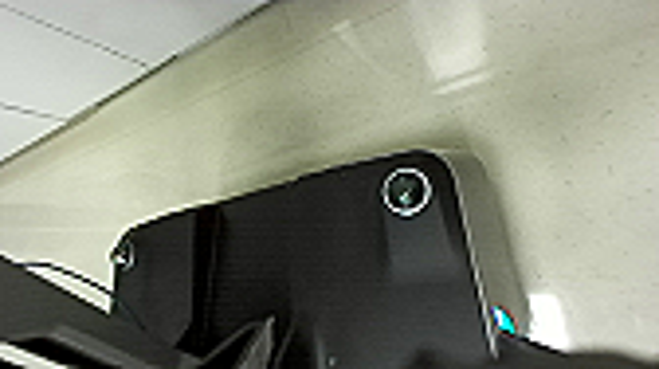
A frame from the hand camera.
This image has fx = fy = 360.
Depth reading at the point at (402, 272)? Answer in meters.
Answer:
0.39m
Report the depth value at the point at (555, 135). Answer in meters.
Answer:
0.58m
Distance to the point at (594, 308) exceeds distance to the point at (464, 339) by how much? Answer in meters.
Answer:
0.18m
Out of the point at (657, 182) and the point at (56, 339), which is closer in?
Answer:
the point at (56, 339)
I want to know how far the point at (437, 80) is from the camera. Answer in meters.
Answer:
0.69m
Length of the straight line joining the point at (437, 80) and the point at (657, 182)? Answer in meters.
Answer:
0.37m
